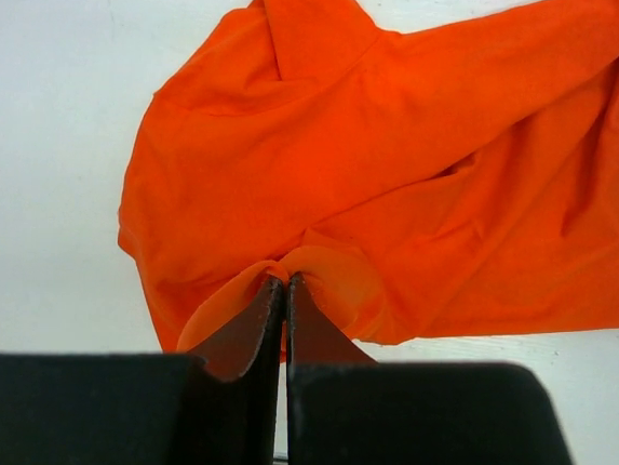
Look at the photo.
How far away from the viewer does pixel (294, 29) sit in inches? 13.1
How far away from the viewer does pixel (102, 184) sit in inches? 14.5
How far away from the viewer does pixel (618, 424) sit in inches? 13.9
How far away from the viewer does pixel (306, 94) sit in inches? 13.8
